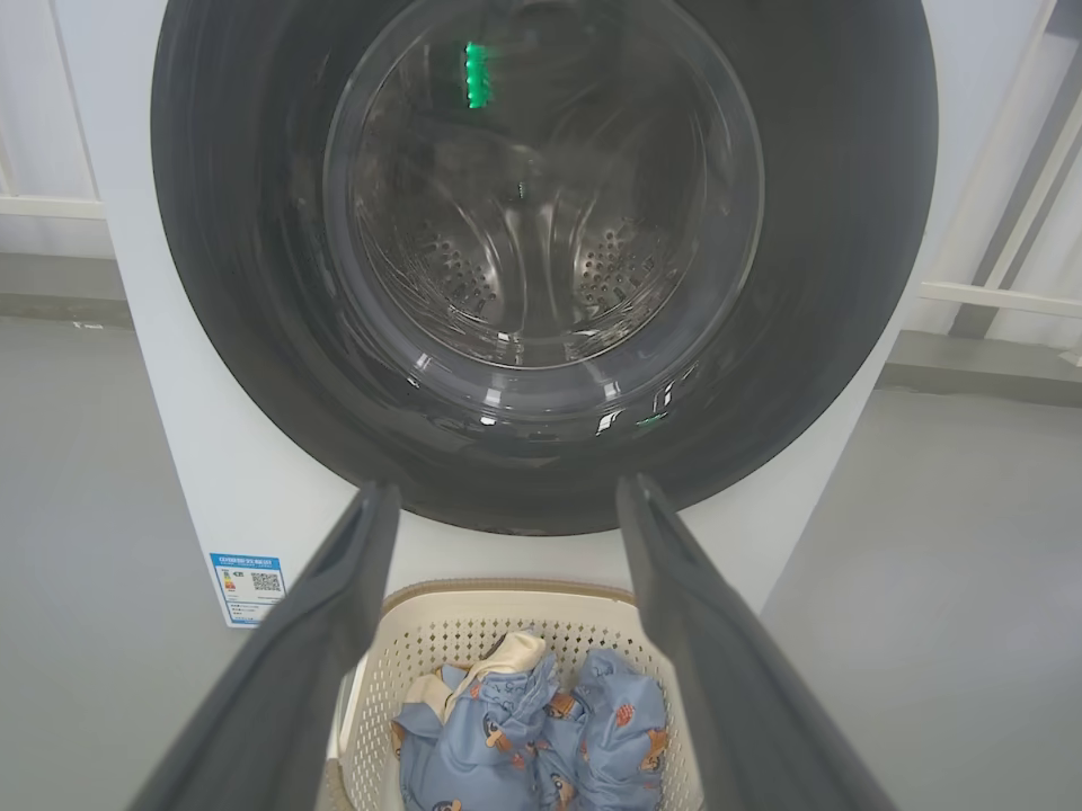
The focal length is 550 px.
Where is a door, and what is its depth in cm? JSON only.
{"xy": [254, 259], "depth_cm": 35.5}
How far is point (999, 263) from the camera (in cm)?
120.9
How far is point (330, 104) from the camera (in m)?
0.332
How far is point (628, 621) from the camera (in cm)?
51.4
